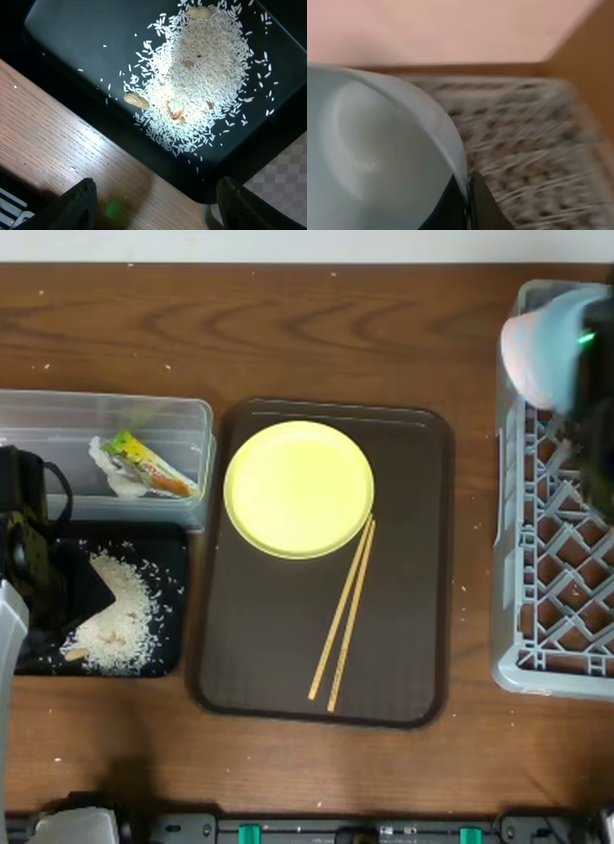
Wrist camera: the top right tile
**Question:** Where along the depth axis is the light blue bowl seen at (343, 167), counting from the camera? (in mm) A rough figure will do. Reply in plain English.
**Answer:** Close to 133 millimetres.

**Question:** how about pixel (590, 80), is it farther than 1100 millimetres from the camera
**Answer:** No.

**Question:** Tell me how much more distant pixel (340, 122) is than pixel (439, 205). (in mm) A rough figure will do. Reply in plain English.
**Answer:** About 64 millimetres.

